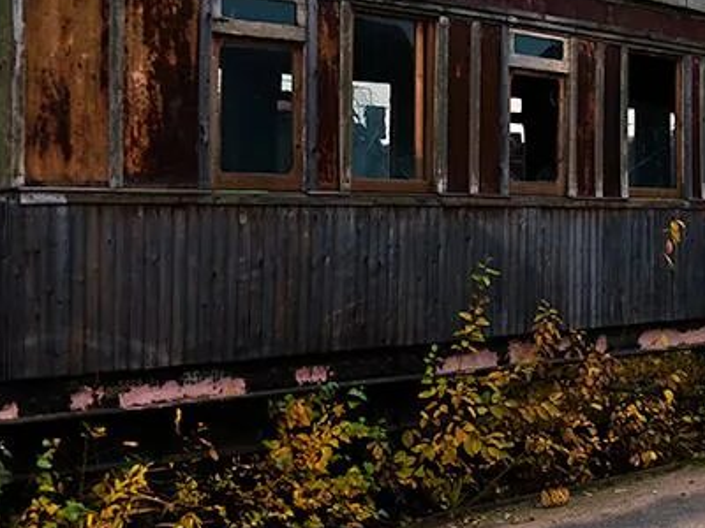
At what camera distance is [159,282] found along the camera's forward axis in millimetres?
6764

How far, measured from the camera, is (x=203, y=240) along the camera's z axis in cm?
693

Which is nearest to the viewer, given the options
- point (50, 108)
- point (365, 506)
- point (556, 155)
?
point (50, 108)

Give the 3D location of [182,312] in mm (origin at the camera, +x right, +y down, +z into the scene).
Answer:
(-856, 242, 6858)

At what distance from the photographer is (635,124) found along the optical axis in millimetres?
9855

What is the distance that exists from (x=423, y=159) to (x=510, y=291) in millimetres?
1126

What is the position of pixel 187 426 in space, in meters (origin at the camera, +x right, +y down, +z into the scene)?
(-0.87, 0.86, 7.21)

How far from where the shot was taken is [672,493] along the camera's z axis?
8.62m

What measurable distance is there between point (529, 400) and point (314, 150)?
240cm

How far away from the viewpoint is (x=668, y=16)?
10025mm

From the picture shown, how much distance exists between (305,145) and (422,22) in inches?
50.3

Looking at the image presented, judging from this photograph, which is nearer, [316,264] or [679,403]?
[316,264]

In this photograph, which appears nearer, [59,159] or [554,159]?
[59,159]

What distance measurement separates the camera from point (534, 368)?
878 centimetres

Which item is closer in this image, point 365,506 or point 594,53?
point 365,506

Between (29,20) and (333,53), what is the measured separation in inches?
74.9

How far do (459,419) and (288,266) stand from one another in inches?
61.5

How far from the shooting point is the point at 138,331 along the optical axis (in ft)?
22.0

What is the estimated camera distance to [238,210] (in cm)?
709

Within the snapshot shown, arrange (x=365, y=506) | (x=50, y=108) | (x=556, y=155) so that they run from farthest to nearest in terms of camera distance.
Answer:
(x=556, y=155), (x=365, y=506), (x=50, y=108)

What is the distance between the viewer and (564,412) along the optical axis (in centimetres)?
880

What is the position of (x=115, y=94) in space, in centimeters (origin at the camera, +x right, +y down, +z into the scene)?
(-114, -82, 654)

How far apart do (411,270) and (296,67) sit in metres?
1.44
